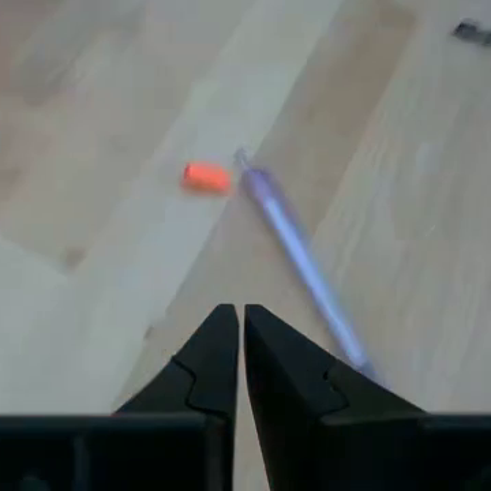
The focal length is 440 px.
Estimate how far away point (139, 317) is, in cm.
20.5
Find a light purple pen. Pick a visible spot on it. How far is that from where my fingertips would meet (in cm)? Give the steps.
Where the fingertips would meet: at (242, 327), depth ≈ 11.0 cm
Light purple pen: at (259, 183), depth ≈ 23.1 cm
Ahead = object depth - fingertip depth = 23.1 - 11.0 = 12.1 cm
Right of the fingertips ≈ 2.0 cm
Down from the fingertips ≈ -5.4 cm
Straight-line distance = √(ahead² + right² + down²) = √(12.1² + 2.0² + (-5.4)²) = 13.4 cm
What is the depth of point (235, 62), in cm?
25.2
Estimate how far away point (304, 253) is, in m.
0.221
